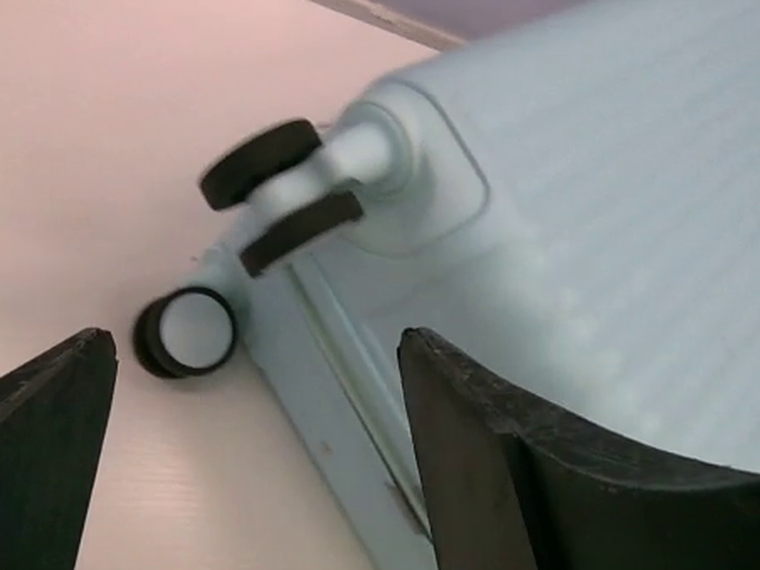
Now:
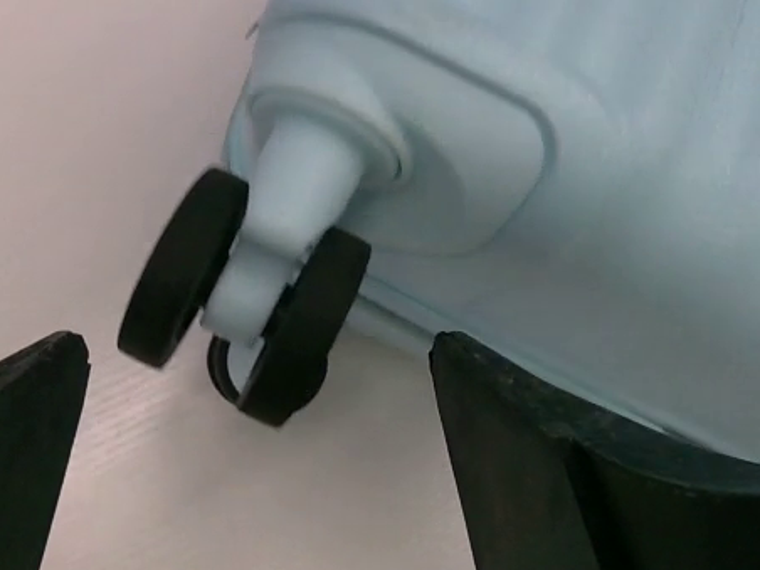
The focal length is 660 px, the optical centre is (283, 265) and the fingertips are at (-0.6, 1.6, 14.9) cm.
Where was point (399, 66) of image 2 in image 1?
[437, 127]
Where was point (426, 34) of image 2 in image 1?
[456, 121]
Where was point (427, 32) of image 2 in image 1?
[457, 120]
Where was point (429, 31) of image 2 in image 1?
[458, 120]
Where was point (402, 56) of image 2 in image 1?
[441, 123]
